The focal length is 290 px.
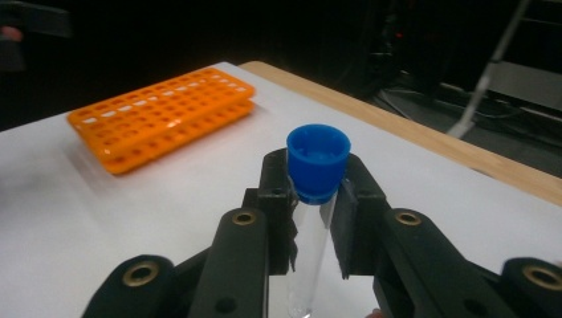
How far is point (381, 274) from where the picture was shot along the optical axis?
73 mm

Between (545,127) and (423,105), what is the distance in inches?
25.59

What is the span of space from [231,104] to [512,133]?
5.860 feet

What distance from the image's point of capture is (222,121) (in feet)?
1.429

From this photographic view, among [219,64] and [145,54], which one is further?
[145,54]

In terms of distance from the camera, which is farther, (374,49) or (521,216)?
(374,49)

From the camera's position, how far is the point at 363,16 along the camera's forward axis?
1.385 metres

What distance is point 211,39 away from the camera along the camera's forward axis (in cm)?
135.9

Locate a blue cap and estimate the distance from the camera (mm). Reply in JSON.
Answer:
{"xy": [318, 162], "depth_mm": 72}

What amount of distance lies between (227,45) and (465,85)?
1.502 metres

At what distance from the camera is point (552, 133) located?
1.587 meters

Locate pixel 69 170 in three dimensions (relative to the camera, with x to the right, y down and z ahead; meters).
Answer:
(-0.273, 0.015, 0.371)

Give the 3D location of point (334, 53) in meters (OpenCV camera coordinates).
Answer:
(0.291, -0.563, 1.544)

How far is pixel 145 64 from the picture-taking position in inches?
43.96

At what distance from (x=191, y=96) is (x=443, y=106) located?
1805mm

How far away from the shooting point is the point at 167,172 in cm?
37.0

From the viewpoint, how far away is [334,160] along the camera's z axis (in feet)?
0.238

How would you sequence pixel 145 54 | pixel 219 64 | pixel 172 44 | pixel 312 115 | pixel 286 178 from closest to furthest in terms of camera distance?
pixel 286 178 → pixel 312 115 → pixel 219 64 → pixel 145 54 → pixel 172 44
